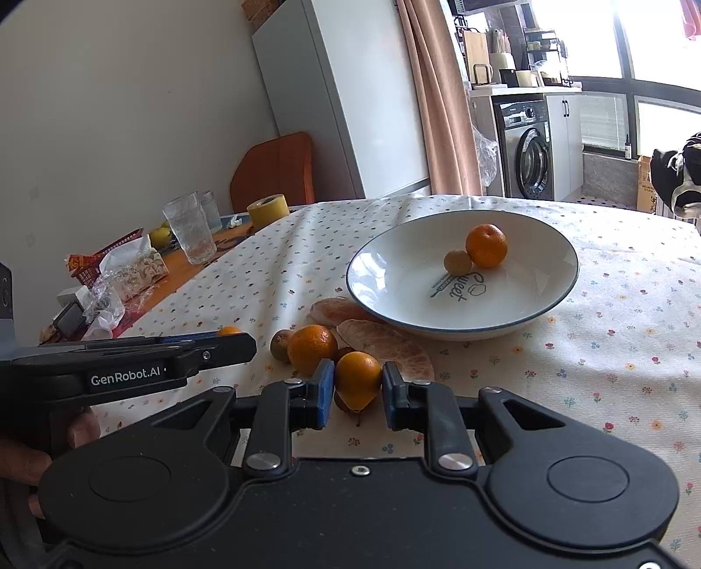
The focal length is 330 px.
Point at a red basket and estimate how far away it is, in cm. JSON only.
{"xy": [86, 275], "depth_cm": 57.2}
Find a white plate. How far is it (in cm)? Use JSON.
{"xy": [398, 277], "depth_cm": 32.1}
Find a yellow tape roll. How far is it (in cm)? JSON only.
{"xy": [271, 208], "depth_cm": 60.3}
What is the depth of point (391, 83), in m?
1.007
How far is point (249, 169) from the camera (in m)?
1.278
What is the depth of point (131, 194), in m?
1.050
